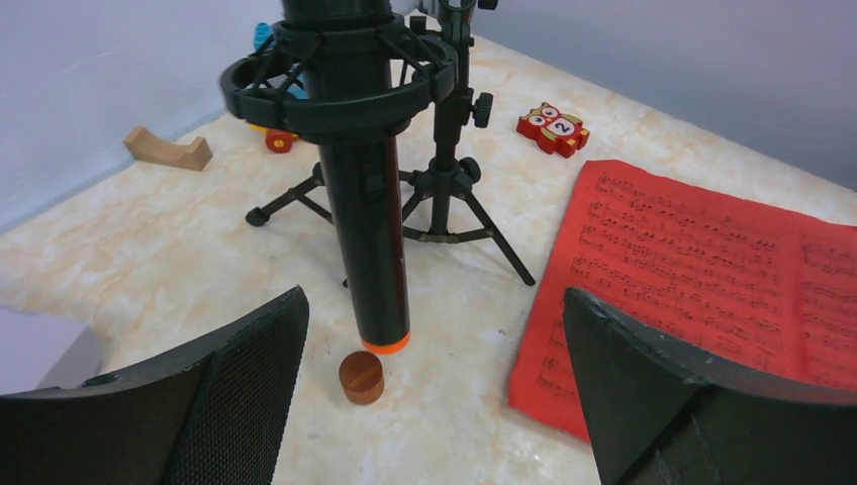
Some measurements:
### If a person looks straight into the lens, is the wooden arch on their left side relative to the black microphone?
no

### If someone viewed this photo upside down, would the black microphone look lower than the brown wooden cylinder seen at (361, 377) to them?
yes

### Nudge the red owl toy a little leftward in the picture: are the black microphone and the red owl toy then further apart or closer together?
closer together

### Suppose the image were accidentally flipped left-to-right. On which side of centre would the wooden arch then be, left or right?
right

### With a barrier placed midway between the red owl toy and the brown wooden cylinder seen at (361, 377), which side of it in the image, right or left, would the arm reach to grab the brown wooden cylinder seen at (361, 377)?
left

